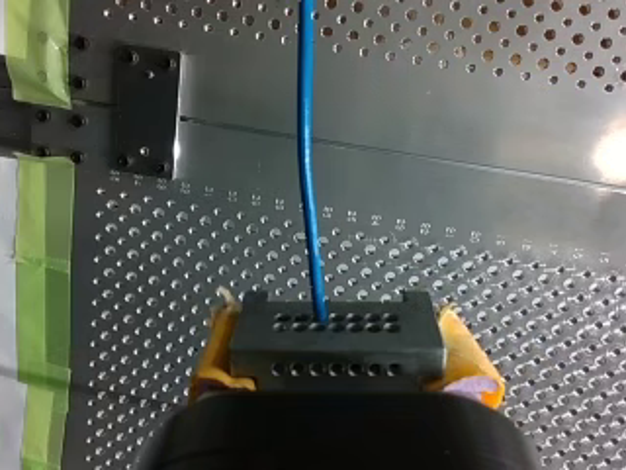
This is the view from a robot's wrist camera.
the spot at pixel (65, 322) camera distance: 53 centimetres
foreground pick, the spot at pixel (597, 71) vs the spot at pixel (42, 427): The spot at pixel (597, 71)
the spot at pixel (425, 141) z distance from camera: 45 centimetres
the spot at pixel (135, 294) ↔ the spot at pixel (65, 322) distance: 7 centimetres
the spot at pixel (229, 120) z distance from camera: 47 centimetres
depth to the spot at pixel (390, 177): 46 centimetres
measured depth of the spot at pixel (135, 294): 52 centimetres
